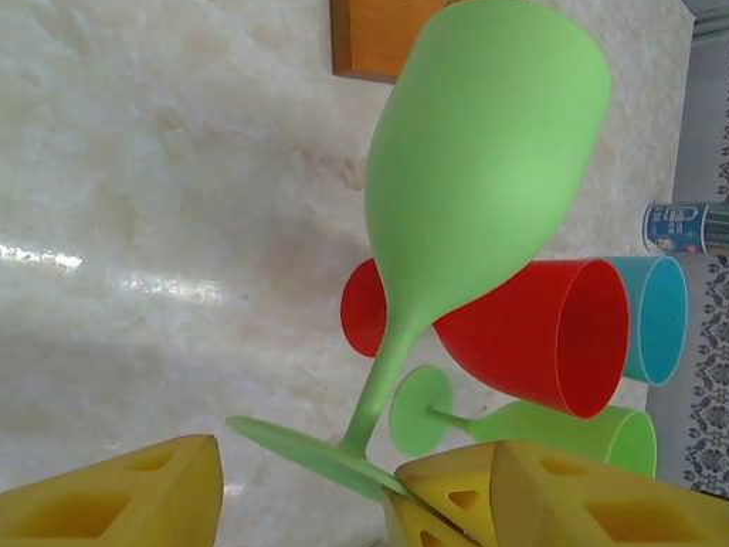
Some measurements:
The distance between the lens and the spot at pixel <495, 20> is 18.8 cm.
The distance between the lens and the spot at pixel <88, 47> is 27.0 cm.
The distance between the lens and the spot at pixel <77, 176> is 27.1 cm.
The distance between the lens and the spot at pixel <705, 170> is 84.6 cm.
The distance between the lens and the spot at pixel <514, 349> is 28.8 cm.
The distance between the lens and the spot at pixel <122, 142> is 28.5 cm.
